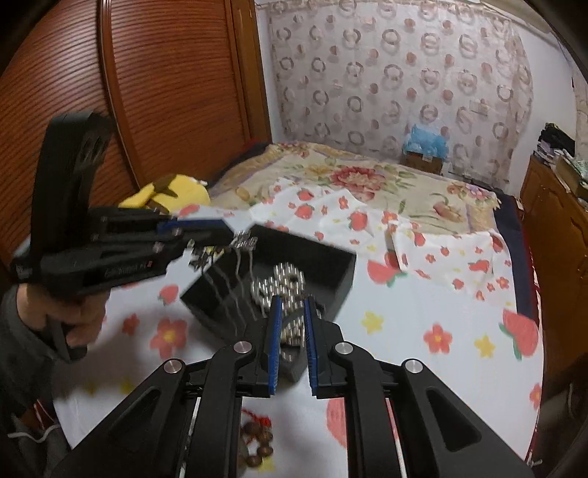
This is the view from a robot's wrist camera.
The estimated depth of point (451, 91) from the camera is 1089 millimetres.
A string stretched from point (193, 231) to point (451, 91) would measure 1986 millimetres.
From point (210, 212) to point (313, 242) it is 261 millimetres.
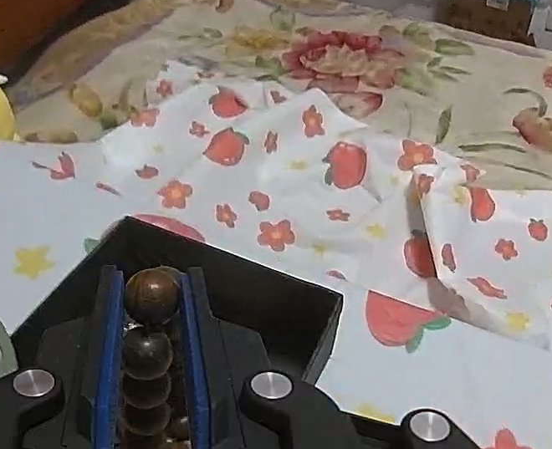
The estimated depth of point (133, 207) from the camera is 364 millimetres.
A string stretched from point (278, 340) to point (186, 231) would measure 115 millimetres.
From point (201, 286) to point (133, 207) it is 267 millimetres.
